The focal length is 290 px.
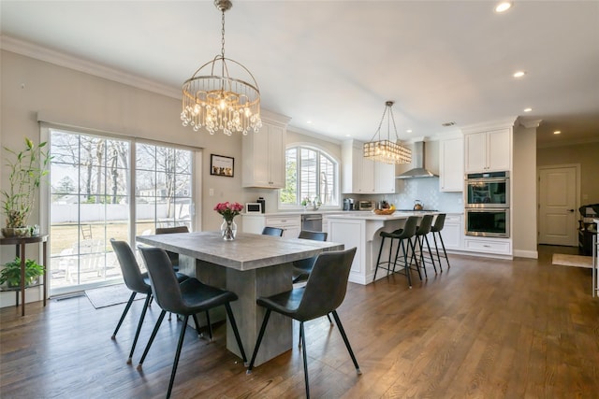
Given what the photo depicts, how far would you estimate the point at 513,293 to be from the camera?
3.39 metres

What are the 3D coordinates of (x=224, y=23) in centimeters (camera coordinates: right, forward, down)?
(-66, 252, -154)

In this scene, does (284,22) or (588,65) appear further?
(588,65)

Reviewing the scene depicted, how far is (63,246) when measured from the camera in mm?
3270

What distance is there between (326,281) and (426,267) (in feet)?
12.2

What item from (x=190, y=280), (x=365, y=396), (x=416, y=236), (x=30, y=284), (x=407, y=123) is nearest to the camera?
(x=365, y=396)

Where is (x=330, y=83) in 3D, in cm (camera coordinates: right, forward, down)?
(41, 377, -152)

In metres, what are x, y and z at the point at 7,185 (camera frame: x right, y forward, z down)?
(-2.94, 2.89, -0.14)

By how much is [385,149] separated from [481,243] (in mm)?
3101

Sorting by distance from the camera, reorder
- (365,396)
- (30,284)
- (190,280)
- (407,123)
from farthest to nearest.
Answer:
1. (407,123)
2. (30,284)
3. (190,280)
4. (365,396)

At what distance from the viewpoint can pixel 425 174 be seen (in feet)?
21.2

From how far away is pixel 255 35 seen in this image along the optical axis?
8.81 feet

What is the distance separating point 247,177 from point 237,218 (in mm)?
741

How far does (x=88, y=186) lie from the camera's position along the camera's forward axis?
343cm

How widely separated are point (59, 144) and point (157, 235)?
161 centimetres

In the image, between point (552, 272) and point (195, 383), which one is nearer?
point (195, 383)

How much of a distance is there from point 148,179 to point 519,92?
5272mm

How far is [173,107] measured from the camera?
4.10 m

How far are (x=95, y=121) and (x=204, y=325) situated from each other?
8.90ft

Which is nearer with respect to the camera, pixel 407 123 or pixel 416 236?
pixel 416 236

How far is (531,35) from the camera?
2664 mm

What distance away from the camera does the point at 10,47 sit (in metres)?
2.86

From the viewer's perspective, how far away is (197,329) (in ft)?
7.68
